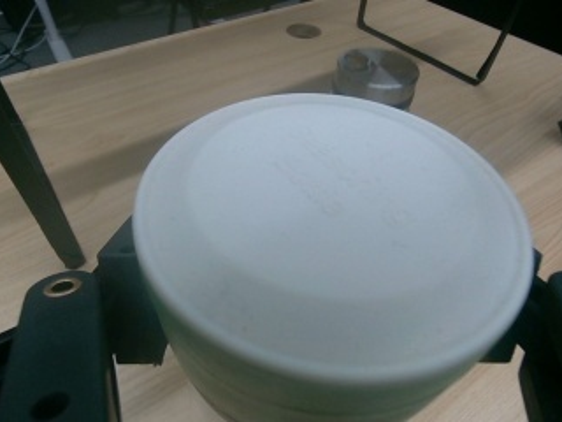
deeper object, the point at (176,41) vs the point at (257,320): point at (176,41)
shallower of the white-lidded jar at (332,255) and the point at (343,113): white-lidded jar at (332,255)
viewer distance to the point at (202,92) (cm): 42.9
